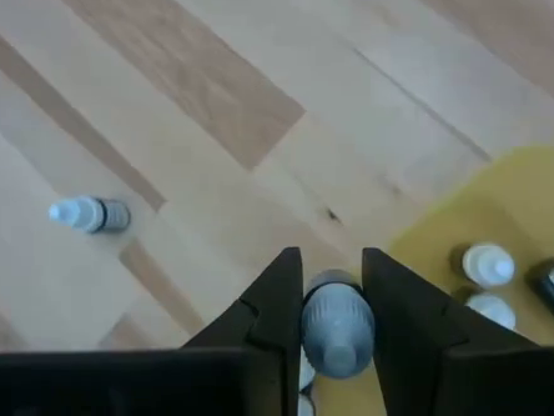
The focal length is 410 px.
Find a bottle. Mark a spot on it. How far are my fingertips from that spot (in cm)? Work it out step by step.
Where the fingertips would meet: at (331, 262), depth ≈ 10.9 cm
Bottle: at (92, 215), depth ≈ 20.2 cm
Forward = object depth - fingertip depth = 20.2 - 10.9 = 9.3 cm
Right of the fingertips ≈ -11.0 cm
Down from the fingertips ≈ -0.7 cm
Distance = sqrt(forward^2 + right^2 + down^2) = sqrt(9.3^2 + (-11.0)^2 + (-0.7)^2) = 14.4 cm
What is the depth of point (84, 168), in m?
0.242
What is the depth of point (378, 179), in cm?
21.5
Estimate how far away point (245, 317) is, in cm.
6.8
